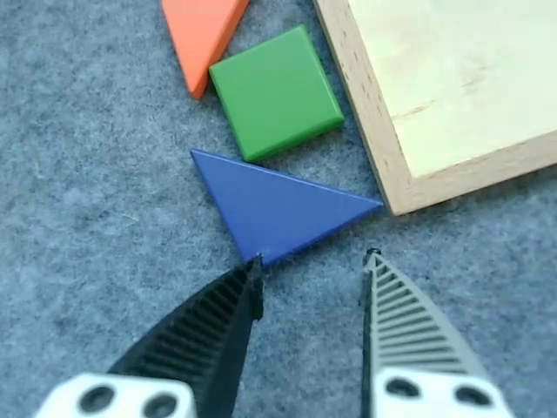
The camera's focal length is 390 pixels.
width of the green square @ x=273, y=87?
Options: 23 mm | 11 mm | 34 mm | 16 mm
34 mm
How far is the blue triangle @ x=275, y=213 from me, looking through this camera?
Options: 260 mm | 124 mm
124 mm
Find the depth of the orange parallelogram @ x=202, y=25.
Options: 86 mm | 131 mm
131 mm
